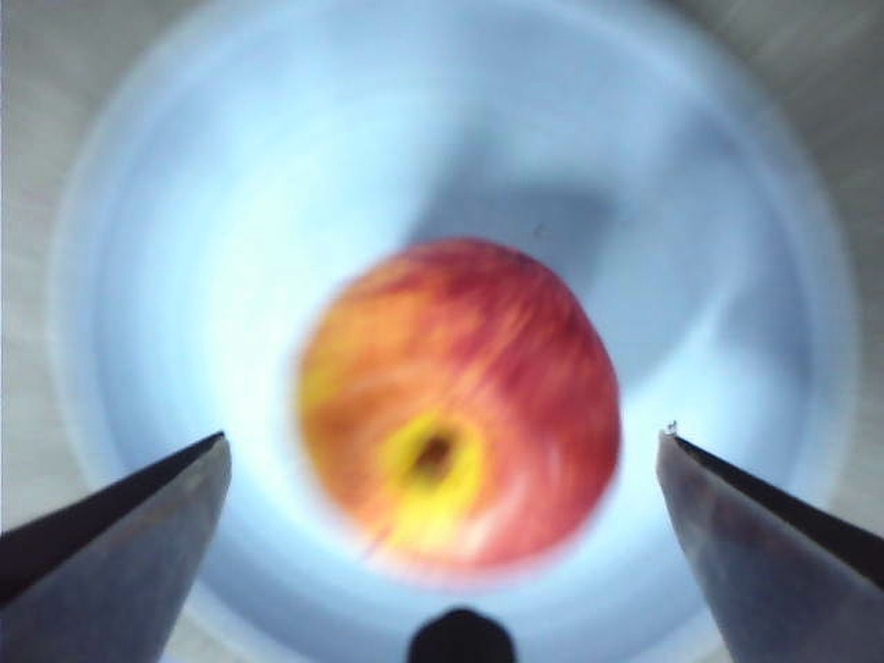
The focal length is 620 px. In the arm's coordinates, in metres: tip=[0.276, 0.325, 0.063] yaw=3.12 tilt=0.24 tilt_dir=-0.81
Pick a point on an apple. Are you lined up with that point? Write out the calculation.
Apple: pixel (463, 442)
Spot straight below the gripper: (452, 449)
Offset right in the image ≈ 0.005 m
Offset up in the image ≈ 0.008 m
Image right, in the arm's axes = (cos(yaw), sin(yaw)) = (cos(3.12), sin(3.12)) = (-1.000, 0.022)
Image up, in the arm's axes = (-sin(yaw), cos(yaw)) = (-0.022, -1.000)
Move = offset right × image right + offset up × image up = 0.005 × (-1.000, 0.022) + 0.008 × (-0.022, -1.000) = (-0.005, -0.008) m
New position = tip + move = (0.276, 0.325) + (-0.005, -0.008) = (0.271, 0.317) m
Length of the move = √((-0.005)² + (-0.008)²) = 0.009 m
Lined up (within 0.02 m)? 0.009 < 0.02, so yes
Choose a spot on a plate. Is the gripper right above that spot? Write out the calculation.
Plate: pixel (181, 276)
Spot straight below the gripper: (452, 449)
Offset right in the image ≈ -0.091 m
Offset up in the image ≈ 0.028 m
Image right, in the arm's axes = (cos(yaw), sin(yaw)) = (cos(3.12), sin(3.12)) = (-1.000, 0.022)
Image up, in the arm's axes = (-sin(yaw), cos(yaw)) = (-0.022, -1.000)
Move = offset right × image right + offset up × image up = -0.091 × (-1.000, 0.022) + 0.028 × (-0.022, -1.000) = (0.090, -0.030) m
New position = tip + move = (0.276, 0.325) + (0.090, -0.030) = (0.366, 0.295) m
Length of the move = √(0.090² + (-0.030)²) = 0.095 m
Lined up (within 0.02 m)? 0.095 ≥ 0.02, so no
